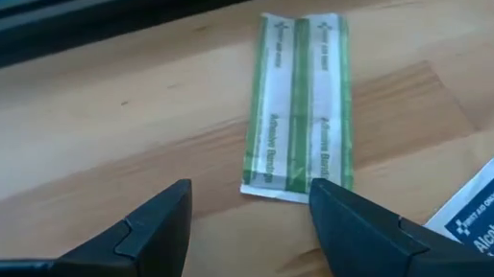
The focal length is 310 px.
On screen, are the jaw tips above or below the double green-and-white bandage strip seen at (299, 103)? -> Below
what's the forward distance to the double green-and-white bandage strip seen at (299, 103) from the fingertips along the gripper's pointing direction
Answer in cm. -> Roughly 3.2 centimetres
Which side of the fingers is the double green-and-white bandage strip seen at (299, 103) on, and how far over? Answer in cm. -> Right: 2.0 centimetres
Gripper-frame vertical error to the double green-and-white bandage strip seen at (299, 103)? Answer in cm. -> Up: 2.2 centimetres
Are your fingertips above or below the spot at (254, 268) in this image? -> Above
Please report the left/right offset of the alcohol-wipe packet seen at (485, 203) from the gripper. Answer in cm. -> Right: 8.2 centimetres
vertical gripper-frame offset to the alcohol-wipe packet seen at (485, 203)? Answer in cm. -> Down: 0.5 centimetres
